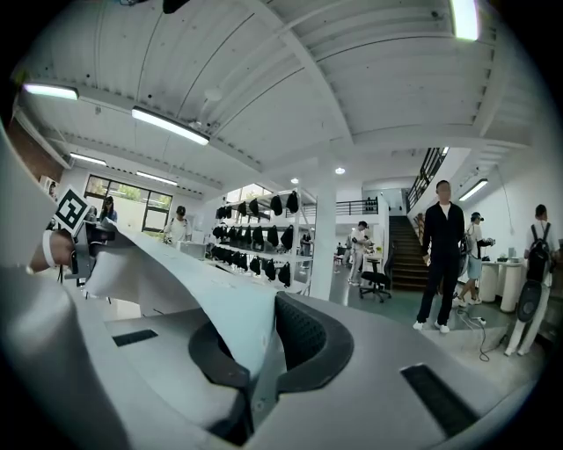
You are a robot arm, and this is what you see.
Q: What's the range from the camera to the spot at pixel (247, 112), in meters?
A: Somewhere near 1.471 meters.
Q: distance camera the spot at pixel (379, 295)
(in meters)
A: 1.903 meters, roughly.
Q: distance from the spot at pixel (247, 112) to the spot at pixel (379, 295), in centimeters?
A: Close to 362.1 centimeters.
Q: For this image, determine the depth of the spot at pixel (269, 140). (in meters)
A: Approximately 2.029 meters.
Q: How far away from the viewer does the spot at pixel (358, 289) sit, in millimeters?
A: That's 2540 millimeters.
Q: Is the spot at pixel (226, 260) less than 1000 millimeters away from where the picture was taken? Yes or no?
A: no
